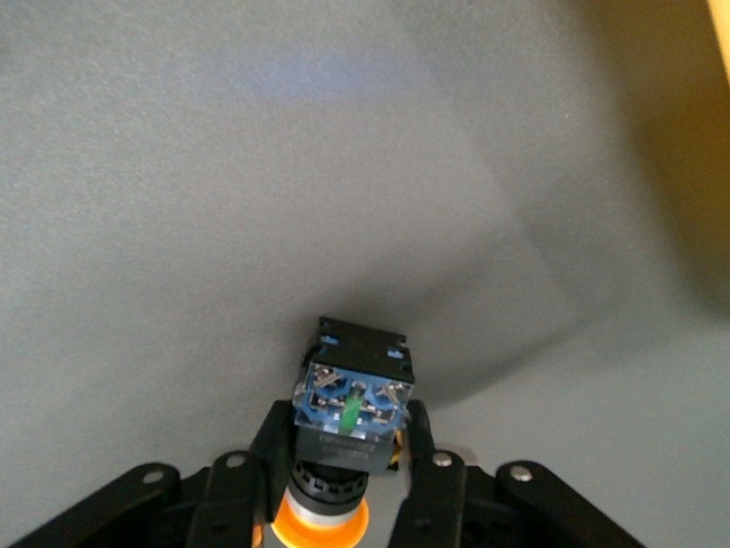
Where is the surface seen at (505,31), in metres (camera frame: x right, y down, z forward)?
(0.039, -0.069, 0.124)

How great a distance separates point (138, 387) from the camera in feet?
0.533

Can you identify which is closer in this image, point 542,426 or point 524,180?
point 524,180

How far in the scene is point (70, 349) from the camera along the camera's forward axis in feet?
0.505

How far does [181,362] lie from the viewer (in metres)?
0.160

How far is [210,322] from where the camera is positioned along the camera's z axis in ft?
0.505

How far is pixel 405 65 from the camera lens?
125 millimetres

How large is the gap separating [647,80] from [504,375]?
0.111 meters

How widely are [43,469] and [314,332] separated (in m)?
0.125

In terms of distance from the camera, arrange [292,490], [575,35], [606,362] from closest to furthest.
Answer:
[575,35]
[292,490]
[606,362]

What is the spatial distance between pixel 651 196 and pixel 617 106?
0.034 metres

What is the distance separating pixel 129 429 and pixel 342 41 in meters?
0.159

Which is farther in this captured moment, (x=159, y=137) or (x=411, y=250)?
(x=411, y=250)

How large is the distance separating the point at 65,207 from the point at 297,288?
2.94 inches

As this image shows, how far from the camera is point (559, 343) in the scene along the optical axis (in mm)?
171

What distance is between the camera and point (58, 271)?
0.465ft

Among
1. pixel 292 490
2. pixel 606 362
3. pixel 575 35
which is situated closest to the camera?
pixel 575 35

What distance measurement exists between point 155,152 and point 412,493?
11.6 cm

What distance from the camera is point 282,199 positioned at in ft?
0.454

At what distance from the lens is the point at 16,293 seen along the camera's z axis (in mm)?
144

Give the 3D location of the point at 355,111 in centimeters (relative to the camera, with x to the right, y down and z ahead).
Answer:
(-0.4, -4.8, 12.9)

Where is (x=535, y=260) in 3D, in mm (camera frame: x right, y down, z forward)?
(59, -5, 155)

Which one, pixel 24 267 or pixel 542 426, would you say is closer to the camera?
pixel 24 267
